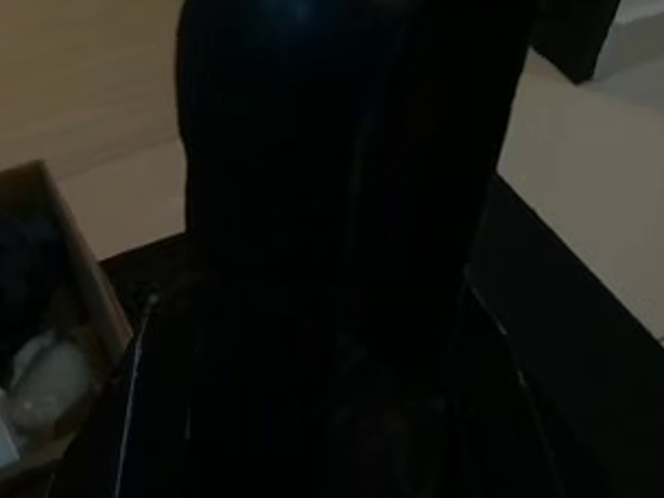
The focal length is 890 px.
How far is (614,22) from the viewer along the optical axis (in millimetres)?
928

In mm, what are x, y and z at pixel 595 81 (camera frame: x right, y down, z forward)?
(276, -179, 963)

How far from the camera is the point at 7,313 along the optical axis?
0.564 m

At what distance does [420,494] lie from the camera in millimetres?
73

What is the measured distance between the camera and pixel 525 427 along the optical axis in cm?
7.2

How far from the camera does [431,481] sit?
0.073 meters

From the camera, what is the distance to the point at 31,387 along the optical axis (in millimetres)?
540

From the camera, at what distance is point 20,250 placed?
0.570m

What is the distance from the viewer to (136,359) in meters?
0.079

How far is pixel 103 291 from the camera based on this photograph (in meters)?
0.518

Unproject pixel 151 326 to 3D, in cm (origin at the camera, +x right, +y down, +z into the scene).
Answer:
(-1.7, 0.7, 8.3)
